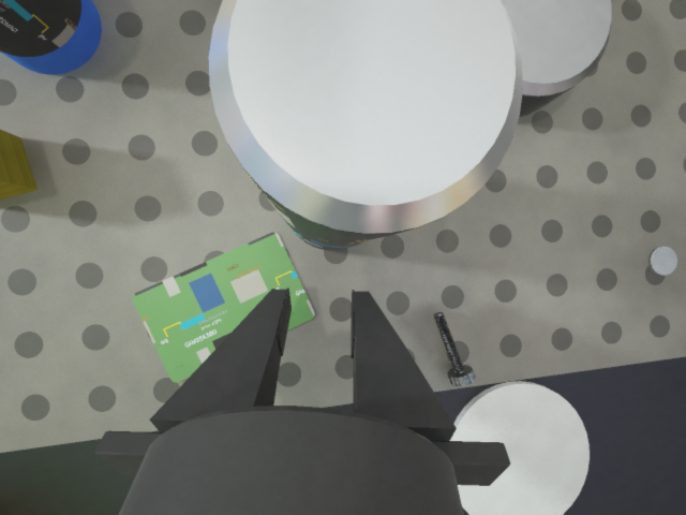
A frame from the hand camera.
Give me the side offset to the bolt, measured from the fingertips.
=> 7.5 cm right.
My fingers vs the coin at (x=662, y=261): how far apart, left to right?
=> 21.0 cm right.
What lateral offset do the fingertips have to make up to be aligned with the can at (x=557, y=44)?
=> 11.5 cm right.
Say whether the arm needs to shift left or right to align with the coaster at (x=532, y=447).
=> Right.
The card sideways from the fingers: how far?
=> 6.0 cm left.
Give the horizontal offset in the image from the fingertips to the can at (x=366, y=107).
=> 1.4 cm right.
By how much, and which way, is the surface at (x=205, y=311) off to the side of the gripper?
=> 6.6 cm left.
